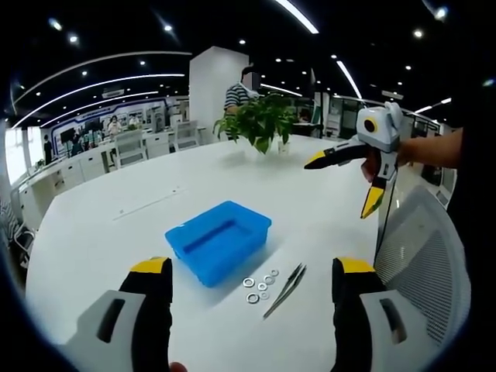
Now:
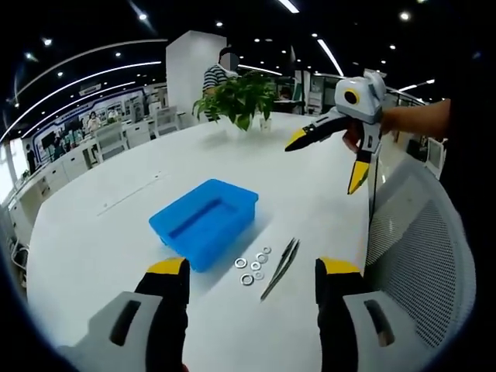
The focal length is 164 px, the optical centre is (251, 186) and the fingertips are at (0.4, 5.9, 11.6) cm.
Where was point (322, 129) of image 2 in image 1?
[341, 153]
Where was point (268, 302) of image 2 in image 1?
[271, 320]
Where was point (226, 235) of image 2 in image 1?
[238, 256]
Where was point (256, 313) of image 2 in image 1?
[259, 329]
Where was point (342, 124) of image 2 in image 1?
[361, 152]
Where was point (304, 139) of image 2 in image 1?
[323, 160]
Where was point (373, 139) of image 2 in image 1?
[389, 166]
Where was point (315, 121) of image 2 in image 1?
[335, 146]
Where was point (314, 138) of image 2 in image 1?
[332, 161]
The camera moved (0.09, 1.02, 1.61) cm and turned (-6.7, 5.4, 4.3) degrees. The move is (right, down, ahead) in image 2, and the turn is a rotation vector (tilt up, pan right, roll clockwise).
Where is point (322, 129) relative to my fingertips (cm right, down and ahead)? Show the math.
Same point in image 1: (341, 153)
Lens distortion: too large to triangulate
Depth ≈ 24.4 cm
Right of the camera ≈ 12.0 cm
Down from the camera ≈ -9.6 cm
Offset = (right, down, depth) − fingertips = (12.0, -9.6, 24.4) − (0.4, 5.9, 11.6) = (11.6, -15.5, 12.8) cm
Is that point where the fingertips would close? no
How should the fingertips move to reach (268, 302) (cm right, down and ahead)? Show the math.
Same point in image 1: (271, 320)
Lens distortion: too large to triangulate
Depth ≈ 17.4 cm
Right of the camera ≈ 2.2 cm
Down from the camera ≈ 15.2 cm
Offset = (right, down, depth) − fingertips = (2.2, 15.2, 17.4) − (0.4, 5.9, 11.6) = (1.8, 9.3, 5.8) cm
Is that point where the fingertips would close? no
